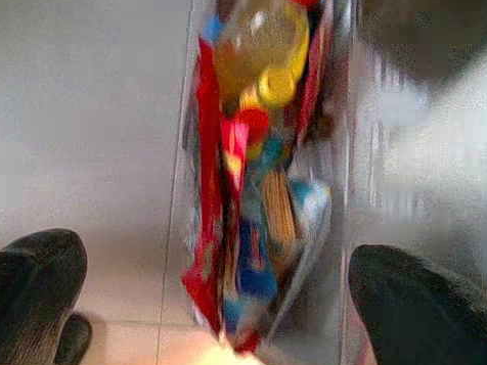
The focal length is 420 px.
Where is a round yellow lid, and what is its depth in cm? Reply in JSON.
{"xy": [275, 80], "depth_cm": 27.9}
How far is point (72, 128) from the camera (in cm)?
60.7
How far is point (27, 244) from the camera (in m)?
0.08
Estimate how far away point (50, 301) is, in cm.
8.0
